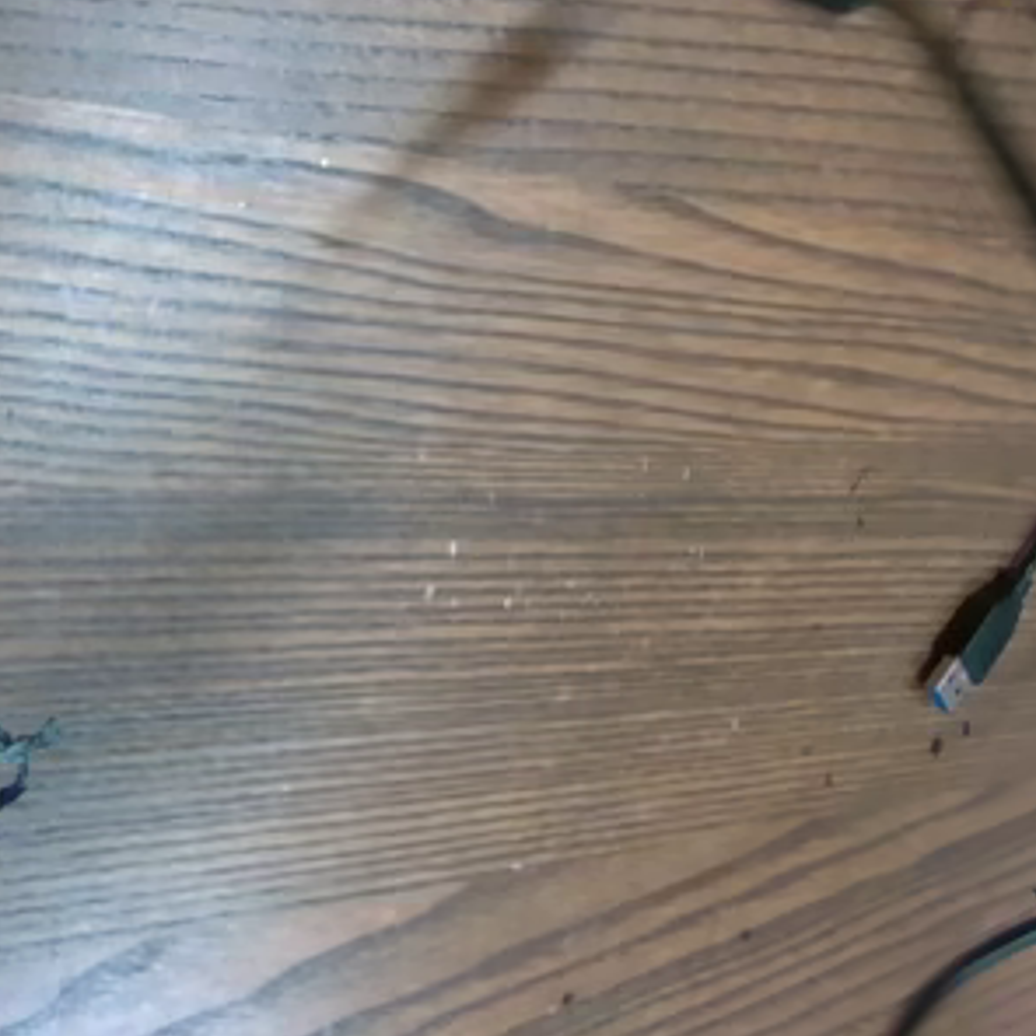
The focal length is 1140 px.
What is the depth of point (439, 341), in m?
0.249
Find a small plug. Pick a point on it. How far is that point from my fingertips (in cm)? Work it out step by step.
Where the fingertips would meet: at (499, 817), depth ≈ 9.5 cm
Small plug: at (985, 621), depth ≈ 33.5 cm
Ahead = object depth - fingertip depth = 33.5 - 9.5 = 24.0 cm
Right of the fingertips ≈ 14.1 cm
Down from the fingertips ≈ 2.7 cm
Distance = √(ahead² + right² + down²) = √(24.0² + 14.1² + 2.7²) = 28.0 cm
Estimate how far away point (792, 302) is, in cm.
29.4
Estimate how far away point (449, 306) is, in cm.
24.9
